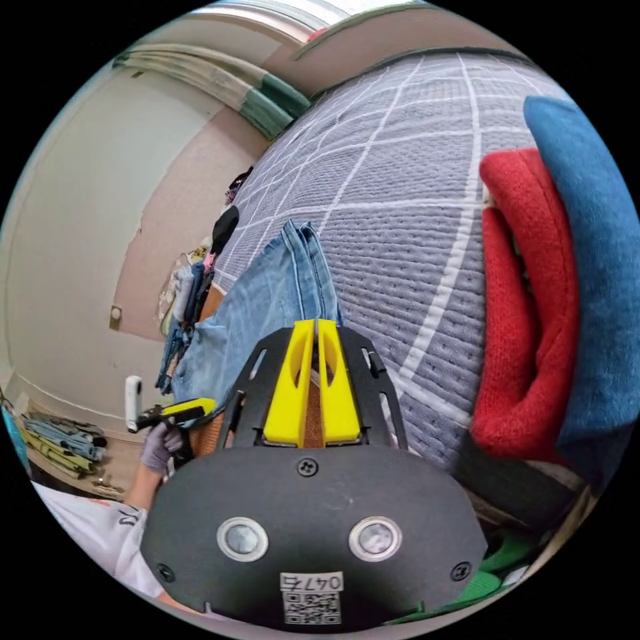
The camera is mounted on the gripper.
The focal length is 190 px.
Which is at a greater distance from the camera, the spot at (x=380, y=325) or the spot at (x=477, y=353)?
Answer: spot at (x=380, y=325)
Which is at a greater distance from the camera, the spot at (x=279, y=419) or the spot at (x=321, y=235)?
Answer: spot at (x=321, y=235)
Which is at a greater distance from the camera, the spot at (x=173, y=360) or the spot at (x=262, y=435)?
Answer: spot at (x=173, y=360)
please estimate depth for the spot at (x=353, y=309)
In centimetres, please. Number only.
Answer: 20.9
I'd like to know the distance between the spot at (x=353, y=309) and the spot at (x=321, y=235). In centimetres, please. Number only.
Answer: 15.3
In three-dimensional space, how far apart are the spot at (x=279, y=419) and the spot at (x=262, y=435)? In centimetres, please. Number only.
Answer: 0.9
